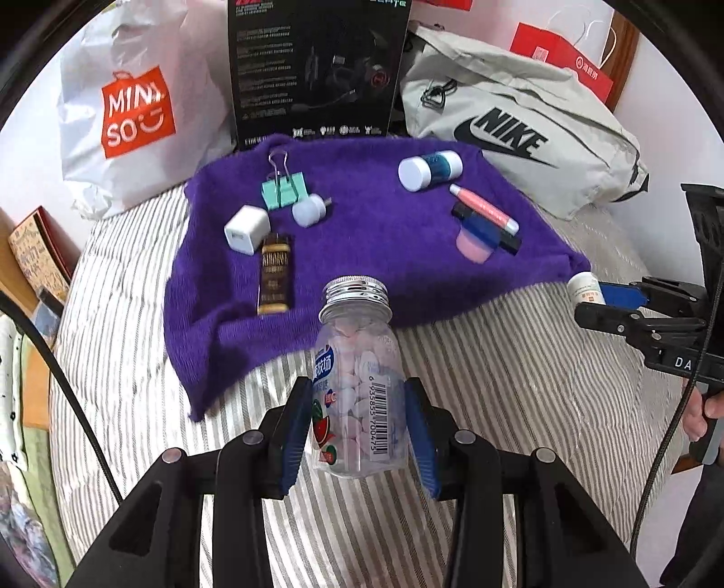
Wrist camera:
The estimated depth of the white charger located at 246,228 from the camera is 7.7 inches.
In this image, the depth of the grey Nike bag located at 520,135 is roughly 9.9 inches.
Measured from the camera, the purple towel located at 362,253 is 8.8 inches away.
Seen from the camera, the blue-capped pink pot located at 475,238 lies at a depth of 8.3 inches.
The blue-and-white tube located at 430,169 sits 10.0 inches from the camera.
The picture puts the green binder clip located at 283,190 at a depth of 9.3 inches.
The distance between the camera and the pink pen located at 484,210 comes out to 10.3 inches.
From the lens, the dark brown bar located at 273,281 is about 7.5 inches away.
